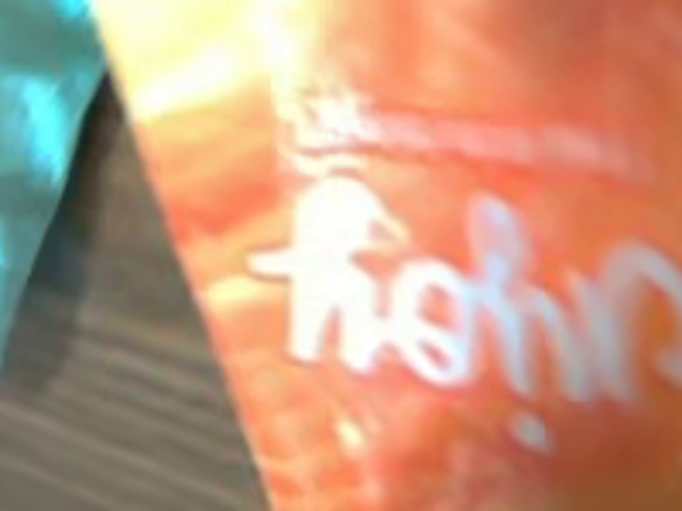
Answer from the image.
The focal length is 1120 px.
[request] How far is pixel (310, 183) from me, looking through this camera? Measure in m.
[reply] 0.064 metres
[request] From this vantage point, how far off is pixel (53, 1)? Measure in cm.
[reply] 9.4 centimetres
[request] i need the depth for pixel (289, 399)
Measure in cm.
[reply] 7.2 centimetres
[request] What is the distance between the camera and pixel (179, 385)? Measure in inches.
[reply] 5.0 inches
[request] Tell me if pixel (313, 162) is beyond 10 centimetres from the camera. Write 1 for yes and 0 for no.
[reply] 0
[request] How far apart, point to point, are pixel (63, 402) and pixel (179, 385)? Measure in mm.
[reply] 23 millimetres
